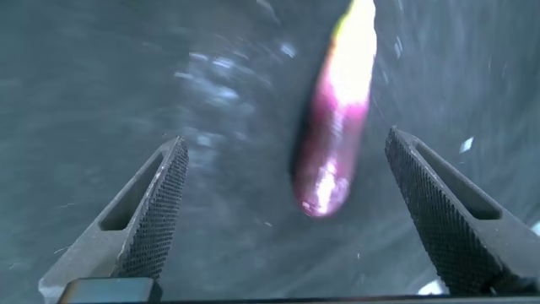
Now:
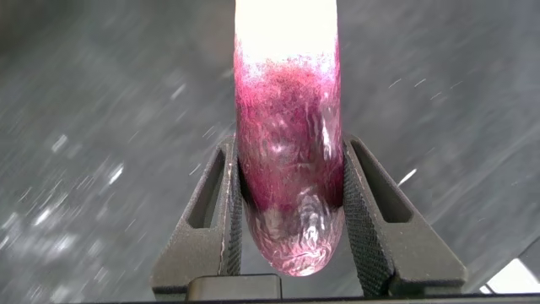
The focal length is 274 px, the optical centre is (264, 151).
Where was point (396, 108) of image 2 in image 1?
[483, 82]
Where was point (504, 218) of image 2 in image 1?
[512, 208]
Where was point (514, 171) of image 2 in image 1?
[532, 171]
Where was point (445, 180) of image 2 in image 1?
[489, 157]
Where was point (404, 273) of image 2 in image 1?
on the gripper
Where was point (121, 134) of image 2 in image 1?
[309, 16]
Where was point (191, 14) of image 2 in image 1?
out of view
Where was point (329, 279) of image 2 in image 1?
[389, 208]
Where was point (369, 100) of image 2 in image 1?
[470, 68]
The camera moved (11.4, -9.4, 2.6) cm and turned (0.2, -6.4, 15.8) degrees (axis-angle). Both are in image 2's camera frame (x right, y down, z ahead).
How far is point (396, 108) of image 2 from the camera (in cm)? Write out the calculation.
Match in image 1: (483, 82)
Lens distortion: small
Without the rotation = (483, 82) rotated by (-0.2, 6.4, -15.8) degrees = (507, 9)
Disparity in x = 507 - 396 = 111 px
Pixels from centre = 507 - 264 = 243 px
Depth = (focal length * move right - pixels from centre * move ahead) / disparity = (274 * 11.4 - 243 * 2.6) / 111 = (3123.6 - 631.8) / 111 = 2491.8 / 111 = 22.4 cm
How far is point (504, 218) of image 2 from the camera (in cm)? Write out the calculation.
Match in image 1: (512, 208)
Lens distortion: small
Without the rotation = (512, 208) rotated by (-0.2, 6.4, -15.8) degrees = (582, 133)
Disparity in y = 133 - 218 = -85 px
Pixels from centre = 133 - 151 = -18 px
Depth = (focal length * move down - pixels from centre * move ahead) / disparity = (274 * (-9.4) - (-18) * 2.6) / (-85) = (-2575.6 - (-46.8)) / (-85) = -2528.8 / (-85) = 29.8 cm
